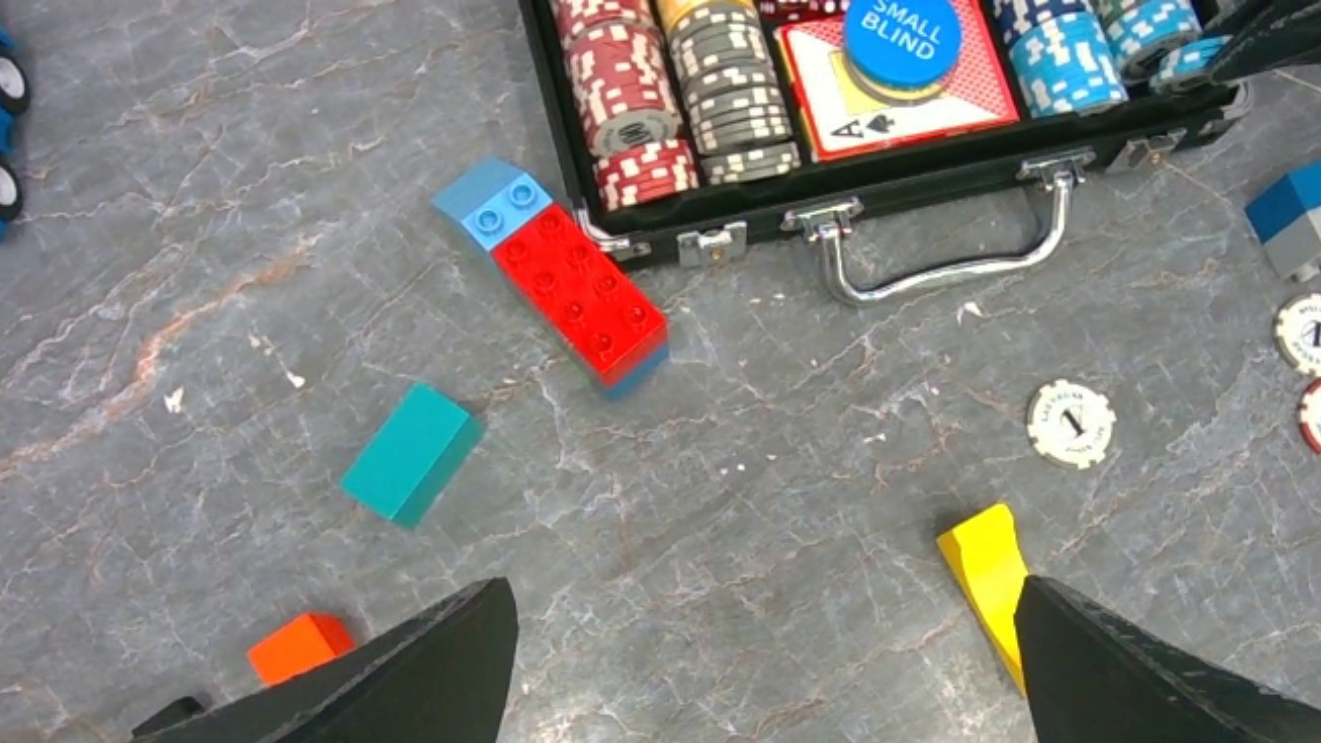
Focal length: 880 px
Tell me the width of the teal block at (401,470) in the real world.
3.1 cm

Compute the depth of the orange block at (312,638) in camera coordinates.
The camera is 31.4 cm from the orange block at (312,638).

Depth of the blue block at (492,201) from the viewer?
Looks like 32.6 cm.

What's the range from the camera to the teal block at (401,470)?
32.9 cm, roughly.

